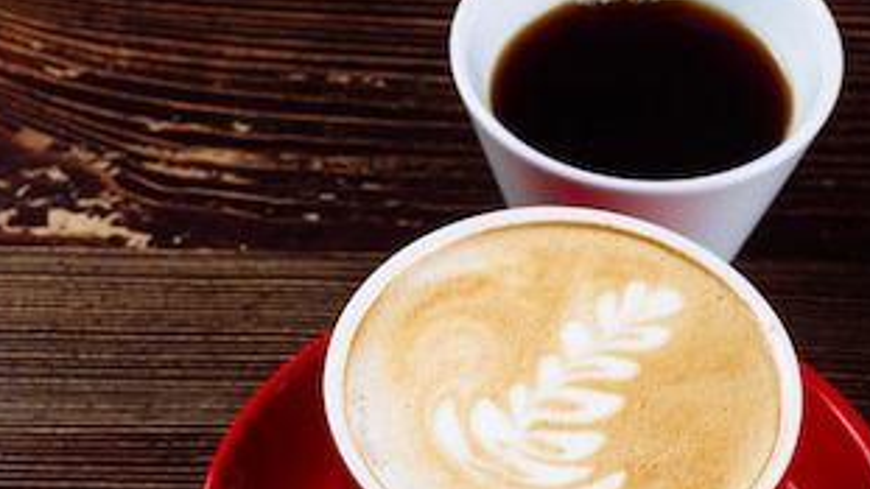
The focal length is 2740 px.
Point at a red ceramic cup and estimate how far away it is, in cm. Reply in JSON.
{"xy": [572, 442], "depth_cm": 53.7}
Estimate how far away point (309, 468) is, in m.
0.590
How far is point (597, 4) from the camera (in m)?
0.634
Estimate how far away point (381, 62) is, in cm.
68.9
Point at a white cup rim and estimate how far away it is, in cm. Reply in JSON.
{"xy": [586, 219], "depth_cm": 56.6}
